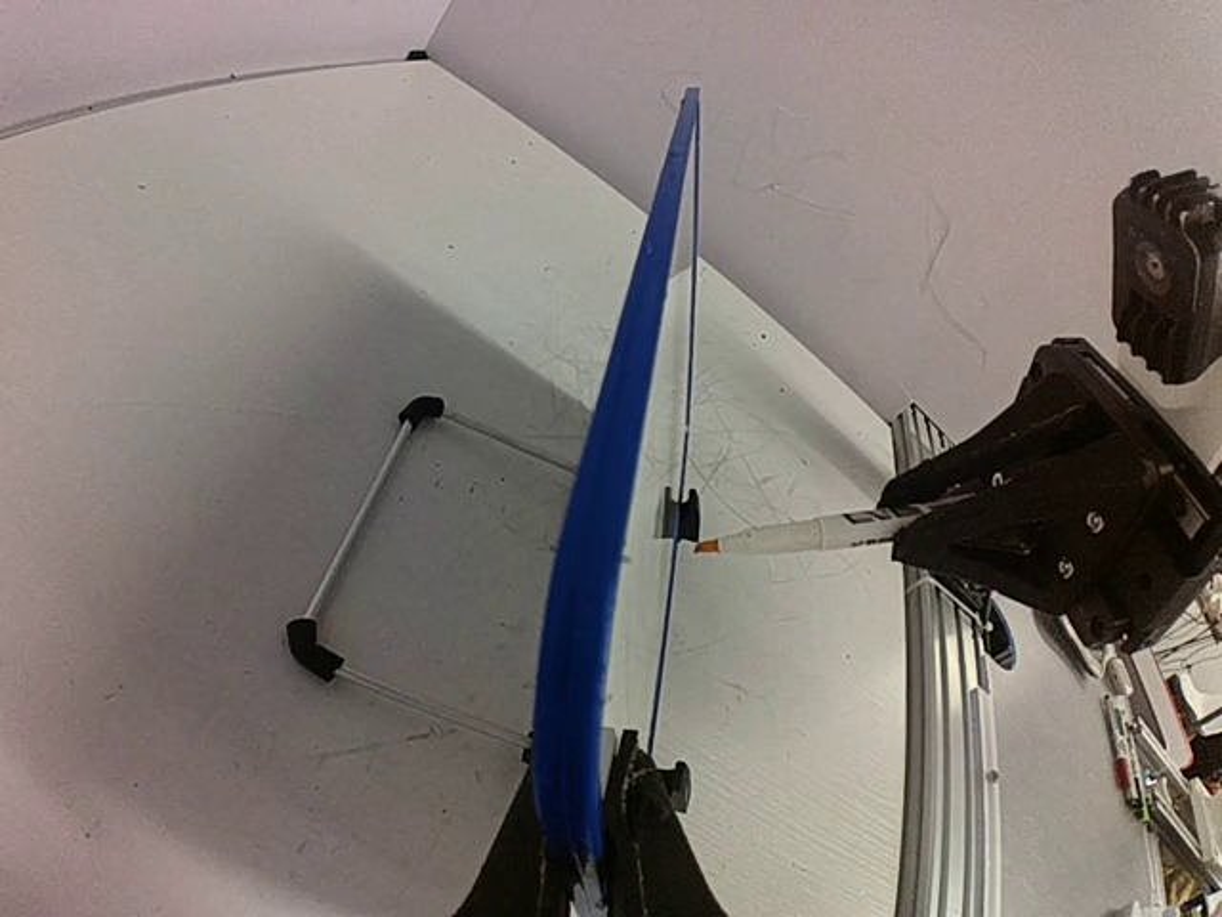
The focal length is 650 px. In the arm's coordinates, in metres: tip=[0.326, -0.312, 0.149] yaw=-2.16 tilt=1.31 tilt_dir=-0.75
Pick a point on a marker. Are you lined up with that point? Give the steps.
Marker: pixel (871, 526)
Spot straight below the gripper: (372, 871)
Offset right in the picture ≈ 0.081 m
Offset up in the picture ≈ 0.076 m
Picture right, in the arm's axes = (cos(yaw), sin(yaw)) = (cos(-2.16), sin(-2.16)) = (-0.556, -0.831)
Picture up, in the arm's axes = (-sin(yaw), cos(yaw)) = (0.831, -0.556)
Move = offset right · picture right + offset up · picture up = 0.081 · (-0.556, -0.831) + 0.076 · (0.831, -0.556) = (0.018, -0.110) m
New position = tip + move = (0.326, -0.312) + (0.018, -0.110) = (0.344, -0.422) m
Distance to move = √(0.018² + (-0.110)²) = 0.111 m
Lined up (within 0.02 m)? 0.111 ≥ 0.02, so no
